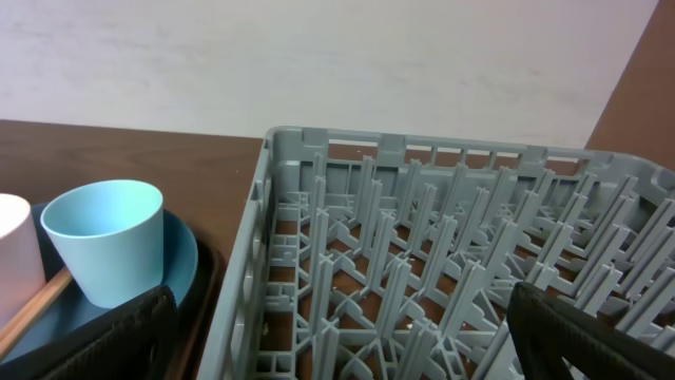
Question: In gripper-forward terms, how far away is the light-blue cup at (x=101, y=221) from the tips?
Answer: 16.9 cm.

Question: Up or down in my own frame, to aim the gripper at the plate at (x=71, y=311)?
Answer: Down.

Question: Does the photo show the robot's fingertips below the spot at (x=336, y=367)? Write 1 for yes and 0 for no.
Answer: 0.

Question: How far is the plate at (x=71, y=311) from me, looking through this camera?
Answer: 26.4 cm.

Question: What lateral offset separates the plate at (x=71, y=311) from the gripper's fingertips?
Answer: Left 20.6 cm.

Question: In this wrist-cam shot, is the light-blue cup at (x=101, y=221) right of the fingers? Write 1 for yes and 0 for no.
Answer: 0

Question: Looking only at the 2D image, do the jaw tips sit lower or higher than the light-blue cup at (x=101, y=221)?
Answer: Lower.

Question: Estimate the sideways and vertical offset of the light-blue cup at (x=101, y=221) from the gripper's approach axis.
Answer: Left 19.2 cm, then down 6.8 cm.

